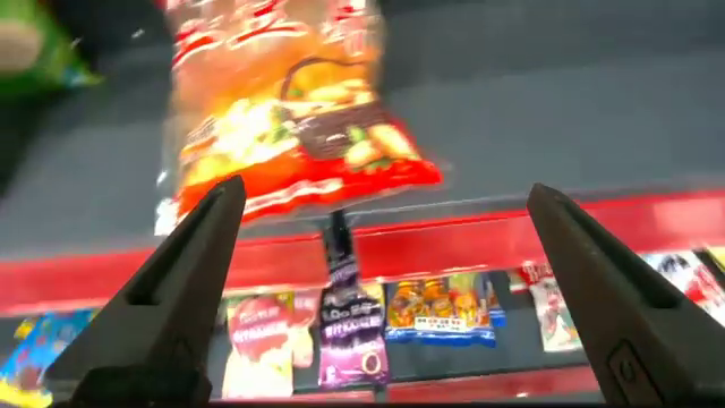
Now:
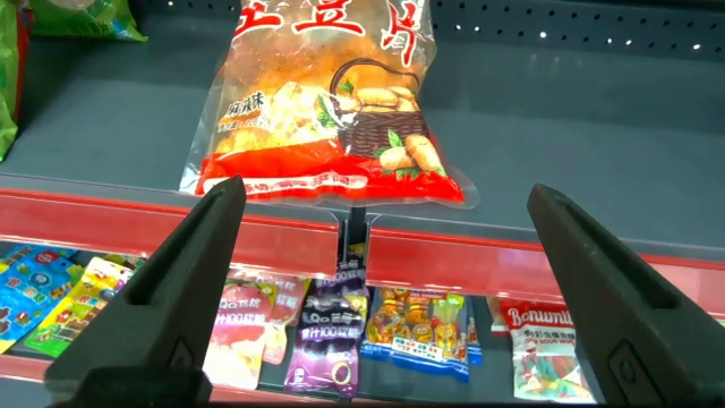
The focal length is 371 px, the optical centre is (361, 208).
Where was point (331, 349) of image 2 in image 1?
[357, 342]
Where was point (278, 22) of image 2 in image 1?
[215, 40]
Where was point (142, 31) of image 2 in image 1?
[97, 71]
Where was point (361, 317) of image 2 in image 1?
[380, 304]
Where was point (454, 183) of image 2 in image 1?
[430, 163]
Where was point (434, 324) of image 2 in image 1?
[452, 297]
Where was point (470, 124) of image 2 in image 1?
[439, 96]
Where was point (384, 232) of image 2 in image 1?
[367, 231]
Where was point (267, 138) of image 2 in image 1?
[231, 161]
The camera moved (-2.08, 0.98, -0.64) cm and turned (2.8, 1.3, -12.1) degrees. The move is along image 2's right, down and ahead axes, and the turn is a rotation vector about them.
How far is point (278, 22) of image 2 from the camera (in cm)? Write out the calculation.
Match in image 1: (215, 40)
Lens distortion: small
Corrected for the turn = (215, 40) rotated by (-2.8, -1.3, 12.1) degrees = (245, 33)
Parallax in x = 245 − 278 = -33 px
Pixels from centre = 245 − 361 = -116 px
Depth = (focal length × move right − pixels from centre × move ahead) / parallax = (371 × (-2.08) − (-116) × (-0.64)) / (-33) = (-771.68 − 74.24) / (-33) = -845.92 / (-33) = 25.6 cm
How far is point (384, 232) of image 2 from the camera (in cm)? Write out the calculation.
Match in image 1: (367, 231)
Lens distortion: small
Corrected for the turn = (367, 231) rotated by (-2.8, -1.3, 12.1) degrees = (352, 249)
Parallax in x = 352 − 384 = -32 px
Pixels from centre = 352 − 361 = -9 px
Depth = (focal length × move right − pixels from centre × move ahead) / parallax = (371 × (-2.08) − (-9) × (-0.64)) / (-32) = (-771.68 − 5.76) / (-32) = -777.44 / (-32) = 24.3 cm
